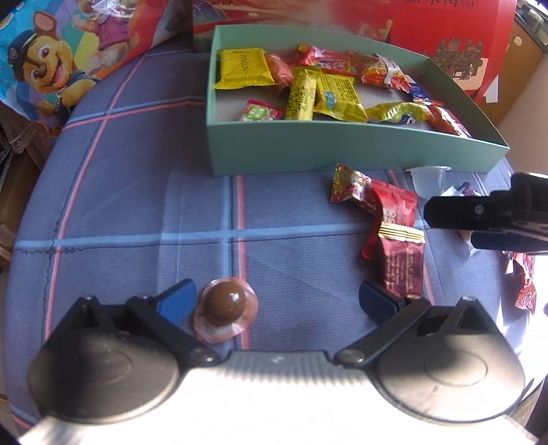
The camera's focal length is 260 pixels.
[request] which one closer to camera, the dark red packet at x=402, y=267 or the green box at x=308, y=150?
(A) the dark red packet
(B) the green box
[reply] A
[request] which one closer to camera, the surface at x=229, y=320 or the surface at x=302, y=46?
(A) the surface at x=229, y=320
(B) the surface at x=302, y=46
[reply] A
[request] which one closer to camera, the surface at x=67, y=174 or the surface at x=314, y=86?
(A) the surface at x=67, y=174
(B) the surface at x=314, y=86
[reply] A
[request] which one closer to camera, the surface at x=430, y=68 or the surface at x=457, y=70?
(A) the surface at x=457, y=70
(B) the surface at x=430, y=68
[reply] B
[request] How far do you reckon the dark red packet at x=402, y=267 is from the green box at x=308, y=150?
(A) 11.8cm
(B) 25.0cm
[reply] A
